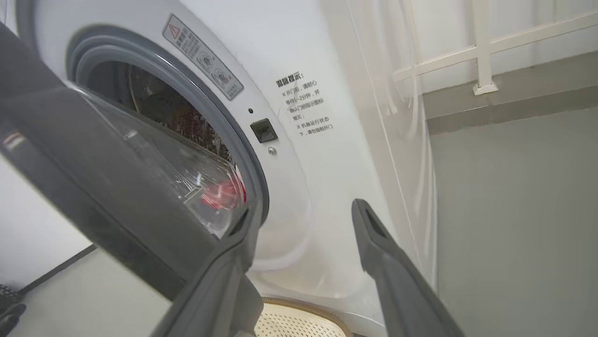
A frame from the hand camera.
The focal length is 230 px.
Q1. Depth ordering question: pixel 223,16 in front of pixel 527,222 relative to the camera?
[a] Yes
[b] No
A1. a

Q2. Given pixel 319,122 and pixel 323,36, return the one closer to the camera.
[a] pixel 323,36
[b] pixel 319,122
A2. a

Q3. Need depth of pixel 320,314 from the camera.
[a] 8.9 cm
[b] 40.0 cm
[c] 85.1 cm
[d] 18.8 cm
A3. b

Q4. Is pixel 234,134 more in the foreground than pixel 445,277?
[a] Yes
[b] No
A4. a

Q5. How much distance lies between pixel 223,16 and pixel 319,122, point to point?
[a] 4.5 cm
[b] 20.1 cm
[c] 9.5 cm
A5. c

